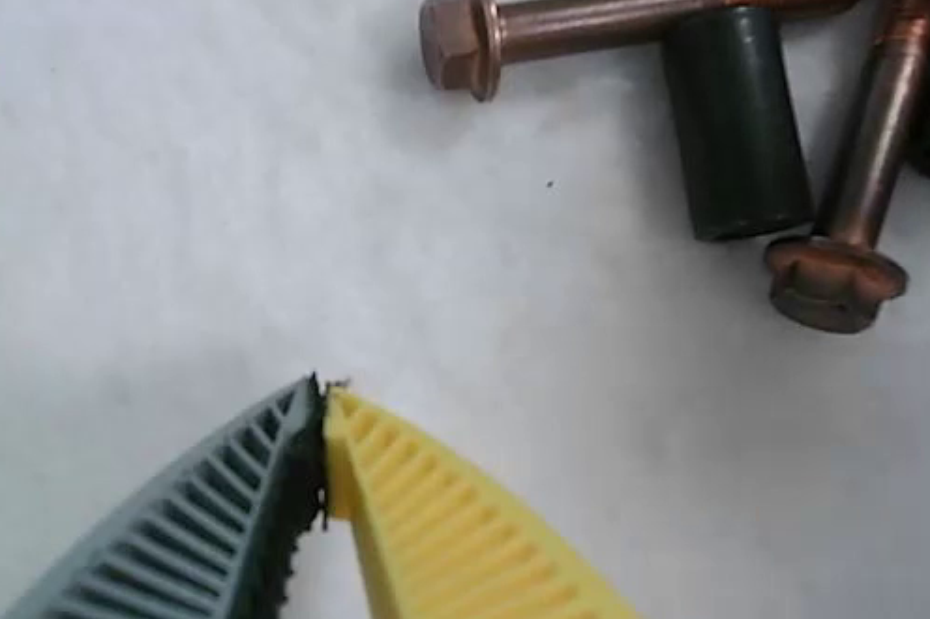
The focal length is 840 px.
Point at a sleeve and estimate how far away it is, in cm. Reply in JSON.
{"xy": [737, 119], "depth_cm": 14.8}
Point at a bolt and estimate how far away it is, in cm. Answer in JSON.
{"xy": [634, 4], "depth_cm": 15.5}
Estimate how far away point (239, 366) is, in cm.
15.6
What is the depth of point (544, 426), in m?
0.151
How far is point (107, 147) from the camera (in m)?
0.164
